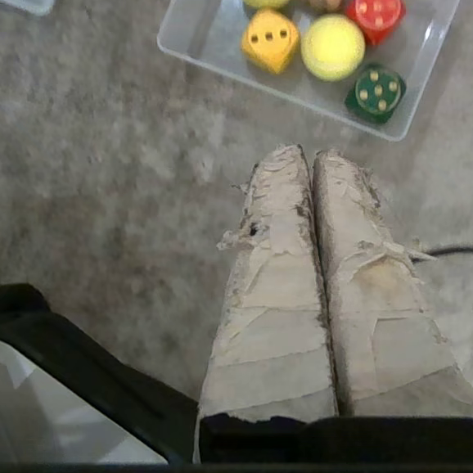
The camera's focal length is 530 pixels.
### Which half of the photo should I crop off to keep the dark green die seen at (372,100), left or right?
left

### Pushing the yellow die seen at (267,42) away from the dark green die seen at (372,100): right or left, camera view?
left

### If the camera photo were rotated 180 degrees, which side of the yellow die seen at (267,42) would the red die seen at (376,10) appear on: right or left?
left

